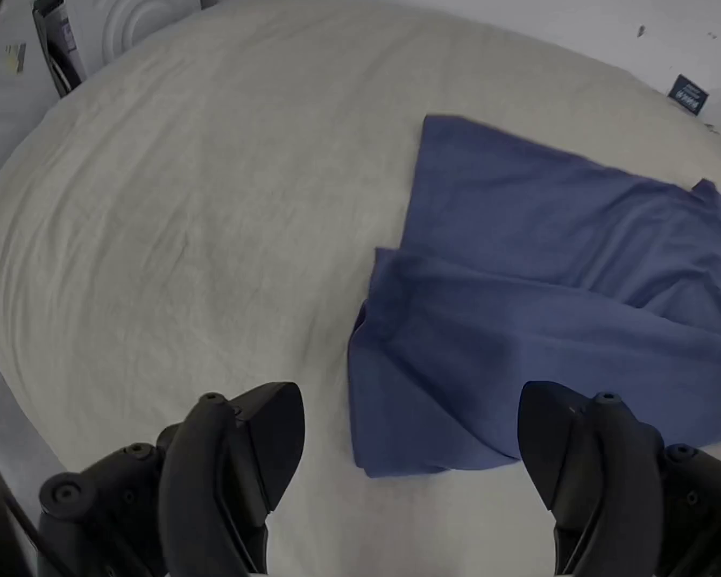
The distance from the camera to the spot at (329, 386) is 19 centimeters.
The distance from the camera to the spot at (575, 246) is 22 centimeters.
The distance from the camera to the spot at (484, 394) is 18 centimeters.
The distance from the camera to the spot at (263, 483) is 8 centimeters.
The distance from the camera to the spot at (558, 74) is 42 centimeters.
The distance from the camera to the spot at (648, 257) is 21 centimeters.
